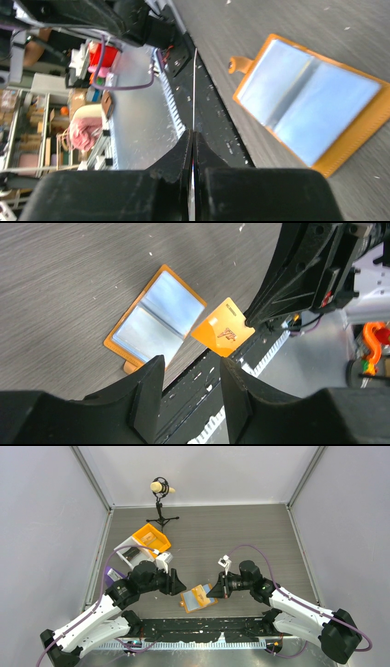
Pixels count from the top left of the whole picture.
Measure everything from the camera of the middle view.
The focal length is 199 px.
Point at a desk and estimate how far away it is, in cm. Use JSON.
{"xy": [68, 282], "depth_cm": 25.9}
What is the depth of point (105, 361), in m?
0.279
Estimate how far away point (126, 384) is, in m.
0.088
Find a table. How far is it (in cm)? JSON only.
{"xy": [68, 269], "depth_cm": 25.9}
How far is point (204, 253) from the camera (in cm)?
37.9
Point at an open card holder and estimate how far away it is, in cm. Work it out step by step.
Position in the image: (157, 319)
Edges: (130, 306), (180, 346)
Span in the image = √((180 - 130)² + (346 - 306)²) = 64 px
Physical span ≈ 10.1 cm
Distance from the camera = focal length · physical span / span in the image = 199 · 10.1 / 64 = 31.4 cm
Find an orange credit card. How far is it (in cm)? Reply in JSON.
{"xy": [222, 333], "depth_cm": 22.3}
